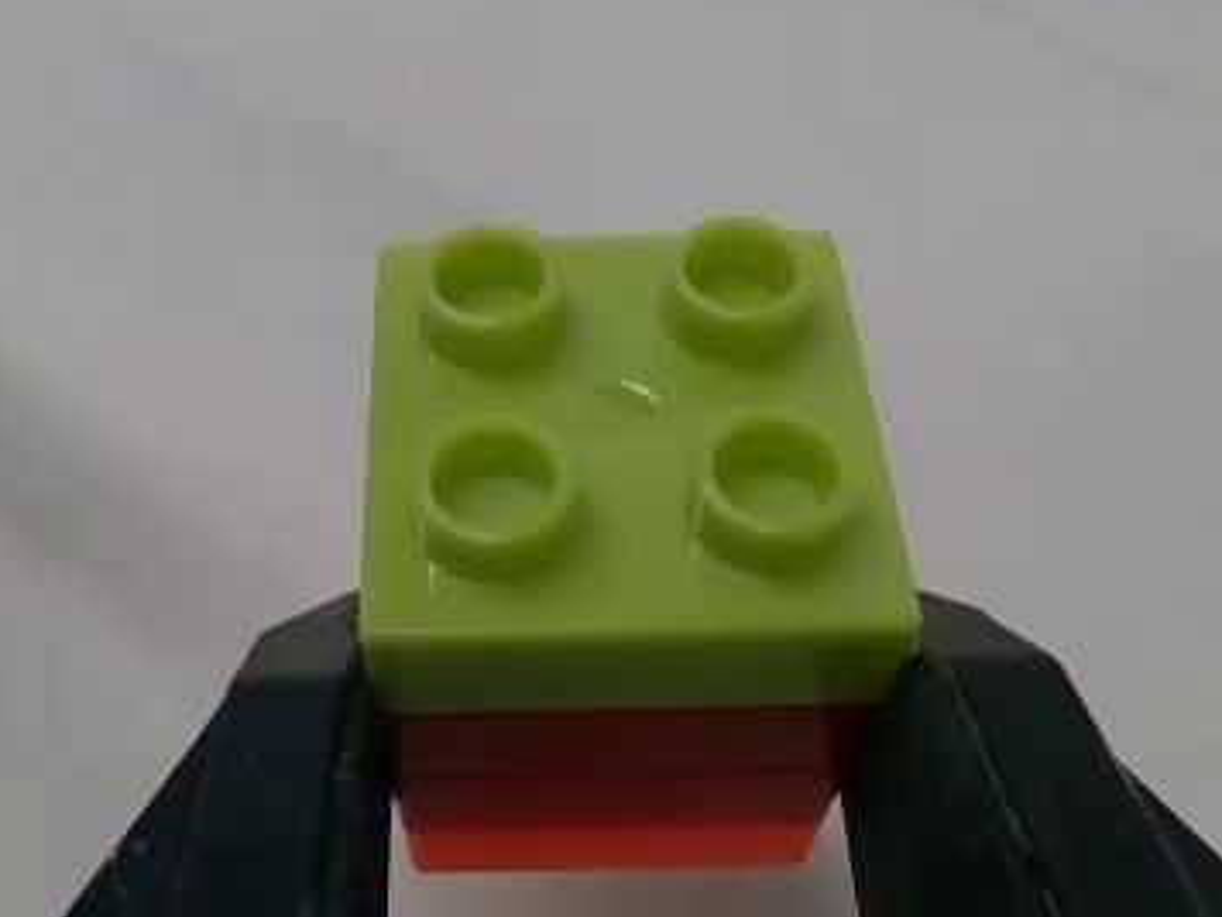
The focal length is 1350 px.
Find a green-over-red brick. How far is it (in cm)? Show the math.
Pixel: (643, 475)
Edges: (365, 557), (903, 534)
Span in pixels = √((903 - 365)² + (557 - 534)²) = 538 px
Actual span ≈ 3.2 cm
Distance = focal length × actual span / span in pixels = 1350 × 3.2 / 538 = 8.0 cm
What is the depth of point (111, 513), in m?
0.17
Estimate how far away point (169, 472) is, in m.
0.17
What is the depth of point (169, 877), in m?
0.07
